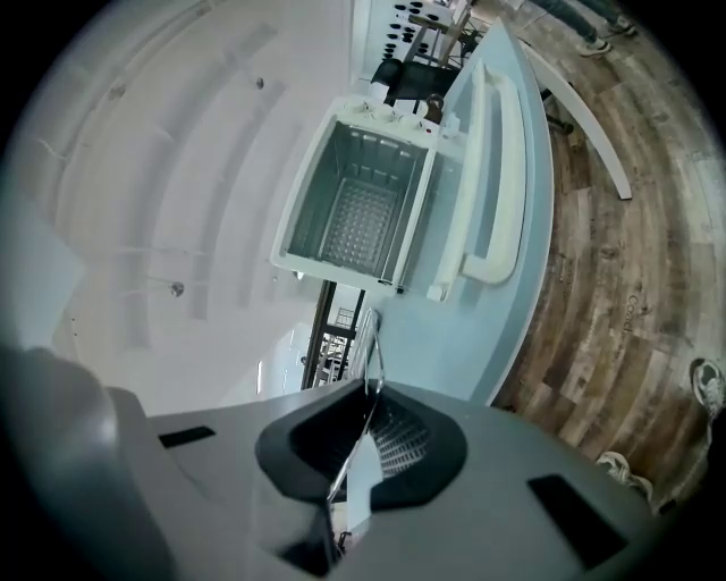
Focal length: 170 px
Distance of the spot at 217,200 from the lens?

Roughly 229 cm.

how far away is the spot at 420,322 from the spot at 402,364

Roughly 8 cm.

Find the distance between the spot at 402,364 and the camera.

Roughly 27 cm.

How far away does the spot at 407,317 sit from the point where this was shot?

Roughly 31 cm.

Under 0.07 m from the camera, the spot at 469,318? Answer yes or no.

No.

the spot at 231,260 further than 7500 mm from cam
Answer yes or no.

No.

